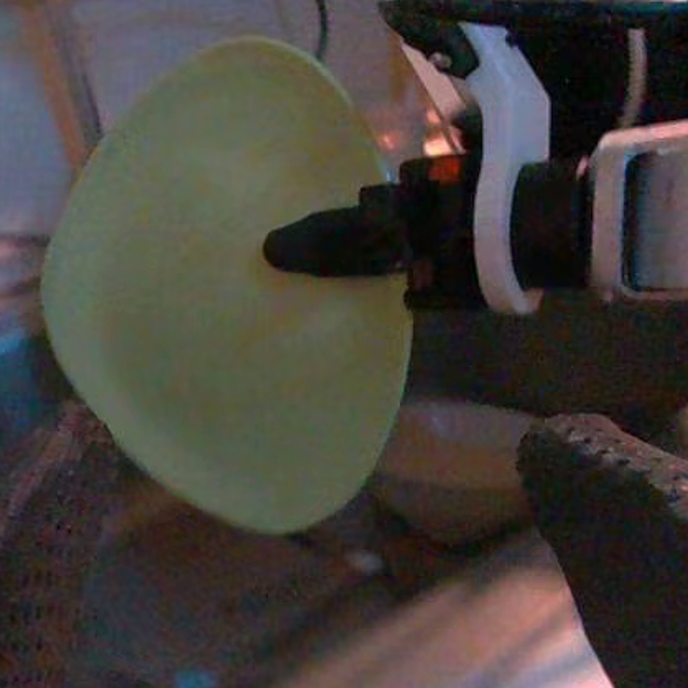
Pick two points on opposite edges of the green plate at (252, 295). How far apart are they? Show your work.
True size ≈ 20.0 cm
Endpoints: (118, 124), (378, 456)
Size in pixels = √((378 − 118)² + (456 − 124)²) = 422 px
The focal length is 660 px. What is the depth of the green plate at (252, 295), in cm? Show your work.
Distance = focal length × true size / size in pixels = 660 × 20.0 / 422 = 31.3 cm
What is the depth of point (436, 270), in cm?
24.0
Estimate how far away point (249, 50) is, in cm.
28.3
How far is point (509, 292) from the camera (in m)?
0.223
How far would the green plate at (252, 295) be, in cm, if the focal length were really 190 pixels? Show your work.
Distance = focal length × true size / size in pixels = 190 × 20.0 / 422 = 9.0 cm
